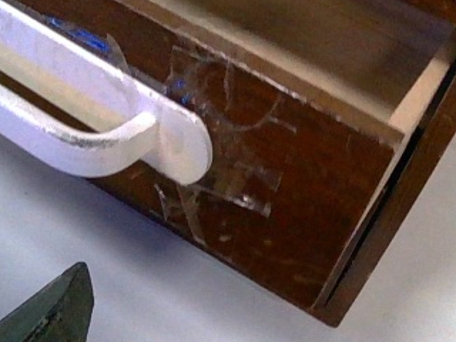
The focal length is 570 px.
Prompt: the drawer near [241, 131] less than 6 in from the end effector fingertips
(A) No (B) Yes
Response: B

